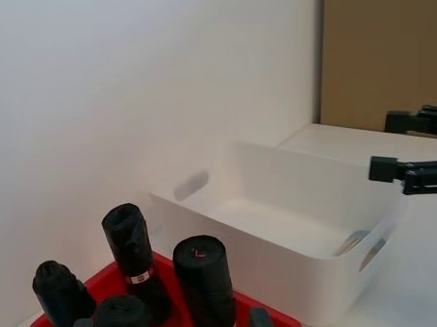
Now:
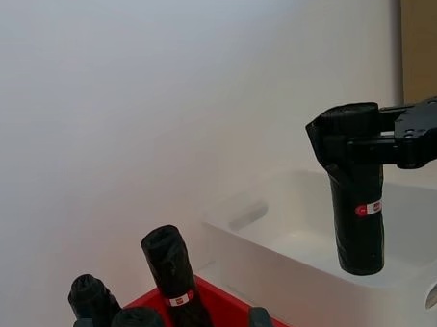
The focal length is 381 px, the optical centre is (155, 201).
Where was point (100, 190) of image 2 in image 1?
[46, 165]
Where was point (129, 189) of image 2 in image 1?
[75, 163]
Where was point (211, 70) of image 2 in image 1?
[157, 37]
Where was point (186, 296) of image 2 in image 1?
[147, 273]
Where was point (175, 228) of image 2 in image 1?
[135, 207]
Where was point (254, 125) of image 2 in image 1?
[196, 95]
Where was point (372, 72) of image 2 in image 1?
[298, 44]
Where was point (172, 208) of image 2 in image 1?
[118, 180]
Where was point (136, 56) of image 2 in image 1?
[81, 17]
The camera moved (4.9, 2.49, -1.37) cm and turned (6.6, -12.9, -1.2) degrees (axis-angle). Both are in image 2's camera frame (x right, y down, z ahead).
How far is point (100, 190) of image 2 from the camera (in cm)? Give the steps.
In image 1: (46, 165)
Lens distortion: small
Corrected for the turn = (46, 165) rotated by (-6.6, 12.9, 1.2) degrees = (135, 208)
Shift in x = 135 - 100 = 35 px
Pixels from centre = 135 - 155 = -20 px
Depth = (focal length × move right - pixels from centre × move ahead) / shift = (381 × 4.9 - (-20) × (-1.37)) / 35 = (1866.9 - 27.4) / 35 = 1839.5 / 35 = 52.6 cm
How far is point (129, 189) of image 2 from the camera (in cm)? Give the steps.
In image 1: (75, 163)
Lens distortion: small
Corrected for the turn = (75, 163) rotated by (-6.6, 12.9, 1.2) degrees = (163, 207)
Shift in x = 163 - 129 = 34 px
Pixels from centre = 163 - 155 = 8 px
Depth = (focal length × move right - pixels from centre × move ahead) / shift = (381 × 4.9 - 8 × (-1.37)) / 34 = (1866.9 - (-10.96)) / 34 = 1877.86 / 34 = 55.2 cm
